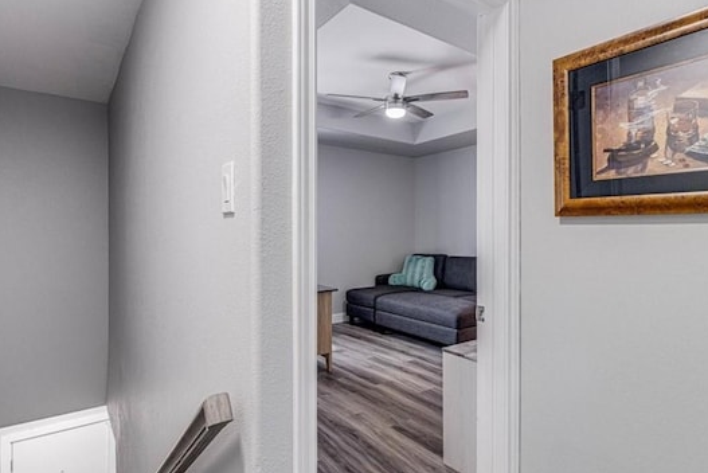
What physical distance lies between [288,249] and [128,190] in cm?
213

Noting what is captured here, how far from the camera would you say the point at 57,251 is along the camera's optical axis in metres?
3.57

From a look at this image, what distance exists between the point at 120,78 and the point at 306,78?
2.58 meters

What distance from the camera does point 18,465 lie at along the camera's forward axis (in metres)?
3.62

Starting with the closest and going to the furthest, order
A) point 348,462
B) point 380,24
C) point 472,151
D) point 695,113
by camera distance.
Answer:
point 695,113 → point 348,462 → point 380,24 → point 472,151

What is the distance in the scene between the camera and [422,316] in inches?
184

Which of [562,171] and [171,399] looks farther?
[171,399]

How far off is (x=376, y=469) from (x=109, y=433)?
9.41ft

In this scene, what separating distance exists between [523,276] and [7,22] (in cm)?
279

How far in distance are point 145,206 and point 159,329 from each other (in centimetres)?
63

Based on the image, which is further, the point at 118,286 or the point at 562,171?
the point at 118,286

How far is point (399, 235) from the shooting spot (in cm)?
648

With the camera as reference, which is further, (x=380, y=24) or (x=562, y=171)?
(x=380, y=24)

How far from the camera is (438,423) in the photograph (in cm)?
283

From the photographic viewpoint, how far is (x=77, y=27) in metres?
2.40

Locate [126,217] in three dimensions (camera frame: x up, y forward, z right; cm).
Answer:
(12, 275, -140)

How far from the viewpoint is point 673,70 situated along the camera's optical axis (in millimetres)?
1115

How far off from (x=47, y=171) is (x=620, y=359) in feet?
13.1

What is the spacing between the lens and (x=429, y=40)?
3171mm

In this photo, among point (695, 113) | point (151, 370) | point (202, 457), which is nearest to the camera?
point (695, 113)

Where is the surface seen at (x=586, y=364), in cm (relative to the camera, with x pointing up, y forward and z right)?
(-39, 131, 70)

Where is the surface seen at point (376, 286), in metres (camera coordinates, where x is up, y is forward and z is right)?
(-0.69, 6.00, 0.31)

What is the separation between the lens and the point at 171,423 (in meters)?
1.62
